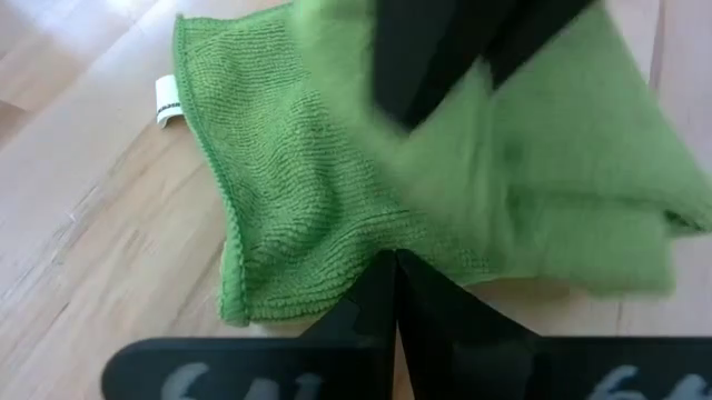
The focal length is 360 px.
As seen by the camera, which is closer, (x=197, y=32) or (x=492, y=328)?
(x=492, y=328)

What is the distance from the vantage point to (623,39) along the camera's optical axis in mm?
149

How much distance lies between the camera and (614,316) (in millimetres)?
104

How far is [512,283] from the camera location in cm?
11.1

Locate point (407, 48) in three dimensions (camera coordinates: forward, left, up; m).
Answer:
(0.056, -0.008, 0.024)

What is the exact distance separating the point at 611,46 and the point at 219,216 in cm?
16.1

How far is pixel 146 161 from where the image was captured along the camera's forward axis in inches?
5.00

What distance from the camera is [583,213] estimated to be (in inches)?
4.54

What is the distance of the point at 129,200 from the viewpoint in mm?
120

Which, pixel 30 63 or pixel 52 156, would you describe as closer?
pixel 52 156

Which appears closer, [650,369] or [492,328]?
[650,369]

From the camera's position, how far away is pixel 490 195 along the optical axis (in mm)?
116

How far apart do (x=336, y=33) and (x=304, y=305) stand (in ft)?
0.355

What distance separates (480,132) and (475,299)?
2.86 inches

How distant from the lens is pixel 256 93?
13.9 centimetres

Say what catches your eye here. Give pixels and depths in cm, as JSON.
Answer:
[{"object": "green towel", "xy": [333, 211], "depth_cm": 11.5}]

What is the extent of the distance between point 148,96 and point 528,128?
0.145 metres

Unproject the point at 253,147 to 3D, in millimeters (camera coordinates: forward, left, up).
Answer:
(127, 37, 20)
